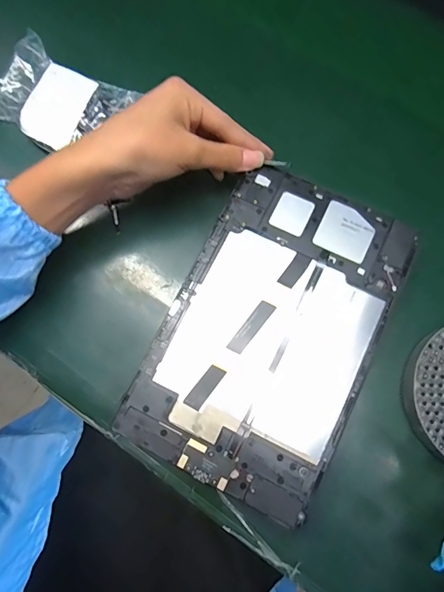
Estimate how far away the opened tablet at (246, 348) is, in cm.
29.8
